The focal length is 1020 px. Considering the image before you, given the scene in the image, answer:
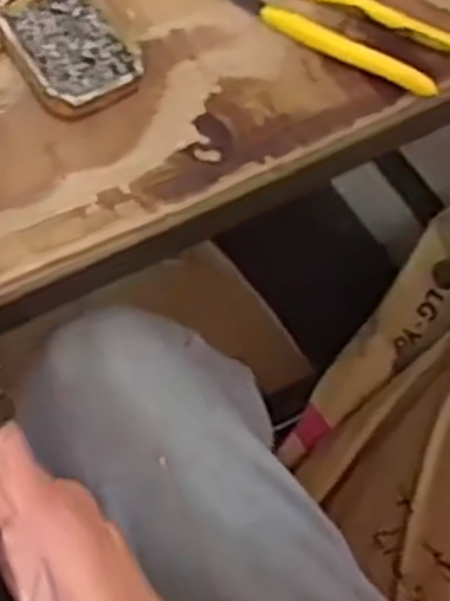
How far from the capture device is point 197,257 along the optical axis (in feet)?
4.172

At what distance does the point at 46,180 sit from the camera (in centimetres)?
53.3

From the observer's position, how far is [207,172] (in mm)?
543

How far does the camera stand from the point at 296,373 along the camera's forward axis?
1263 mm

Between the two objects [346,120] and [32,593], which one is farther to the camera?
[346,120]

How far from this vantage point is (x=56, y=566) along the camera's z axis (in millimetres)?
425

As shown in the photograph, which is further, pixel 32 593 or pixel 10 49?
pixel 10 49

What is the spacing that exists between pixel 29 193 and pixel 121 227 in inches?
2.12

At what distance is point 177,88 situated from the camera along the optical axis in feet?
1.862

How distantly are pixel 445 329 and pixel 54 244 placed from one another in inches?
24.73

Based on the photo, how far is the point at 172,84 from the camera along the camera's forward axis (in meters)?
0.568

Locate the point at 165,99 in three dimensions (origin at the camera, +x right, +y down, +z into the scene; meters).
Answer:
(-0.033, -0.113, 0.565)

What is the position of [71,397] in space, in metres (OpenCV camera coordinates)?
(-0.085, 0.053, 0.565)

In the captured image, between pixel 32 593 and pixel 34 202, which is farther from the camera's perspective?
pixel 34 202

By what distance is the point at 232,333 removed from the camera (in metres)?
1.261

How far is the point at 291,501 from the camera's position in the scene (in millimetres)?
570

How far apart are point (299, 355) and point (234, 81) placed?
0.734 m

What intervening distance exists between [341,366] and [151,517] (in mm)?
570

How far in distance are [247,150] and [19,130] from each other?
0.126m

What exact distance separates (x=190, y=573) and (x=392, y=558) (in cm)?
52.3

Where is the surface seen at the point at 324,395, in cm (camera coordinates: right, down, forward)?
(10.2, 9.6, 109.6)
